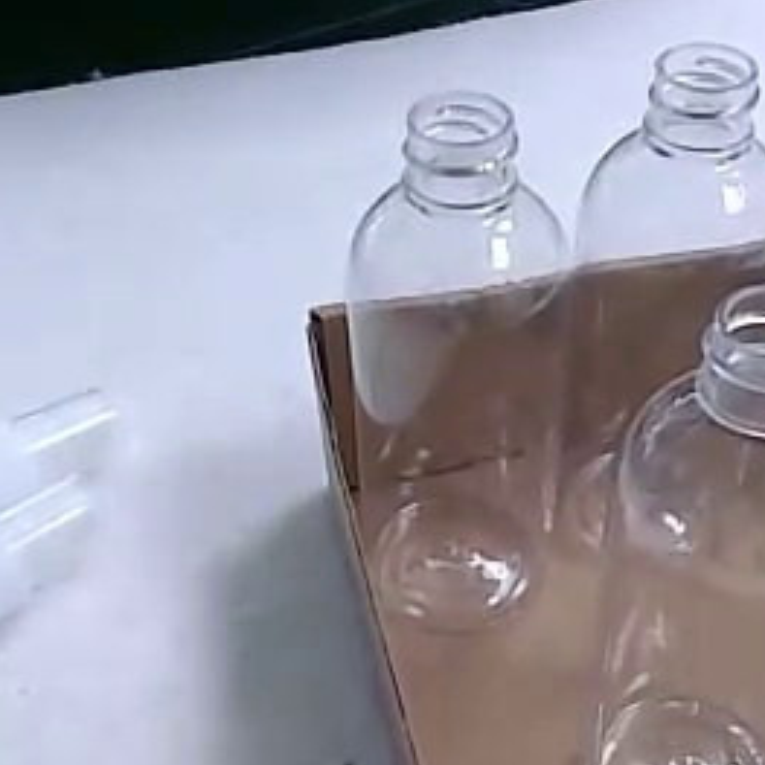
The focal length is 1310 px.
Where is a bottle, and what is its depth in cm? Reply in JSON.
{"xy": [463, 254], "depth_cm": 26.7}
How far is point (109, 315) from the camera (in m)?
0.434
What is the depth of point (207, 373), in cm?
41.5
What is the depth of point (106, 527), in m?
0.371
